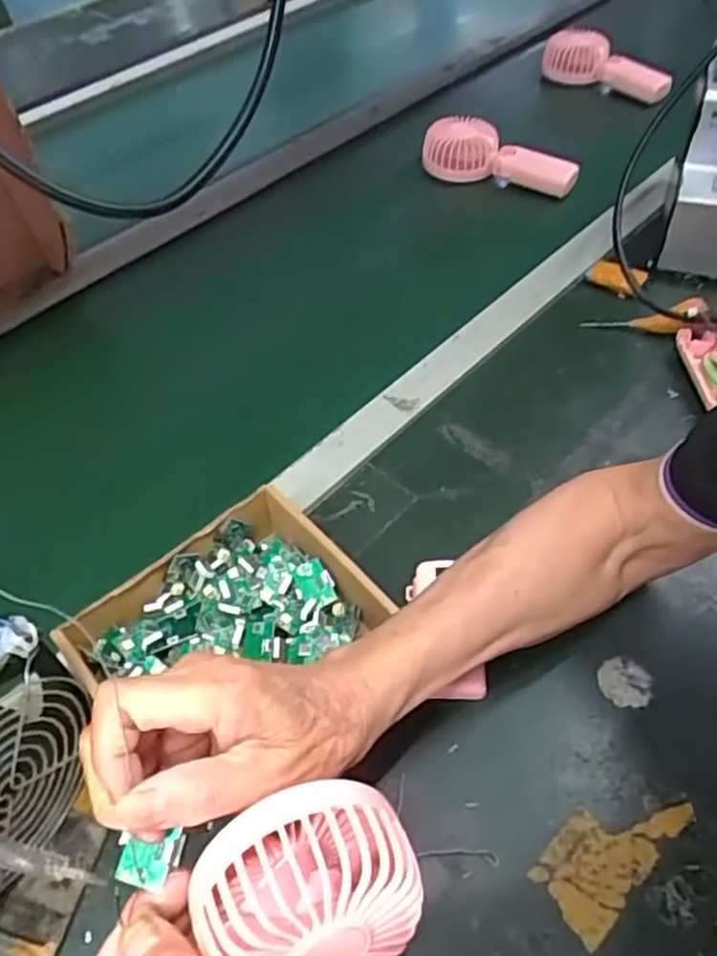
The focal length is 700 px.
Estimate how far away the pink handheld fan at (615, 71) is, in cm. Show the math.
Edge pixels: (543, 51), (672, 80)
Real span ≈ 17.8 cm
Span in the image = sqrt((672 - 543)^2 + (80 - 51)^2) = 132 px
Distance = focal length * real span / span in the image = 700 * 17.8 / 132 = 94.4 cm
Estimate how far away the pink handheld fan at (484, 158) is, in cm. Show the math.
Edge pixels: (422, 144), (579, 167)
Real span ≈ 18.2 cm
Span in the image = sqrt((579 - 422)^2 + (167 - 144)^2) = 159 px
Distance = focal length * real span / span in the image = 700 * 18.2 / 159 = 80.1 cm
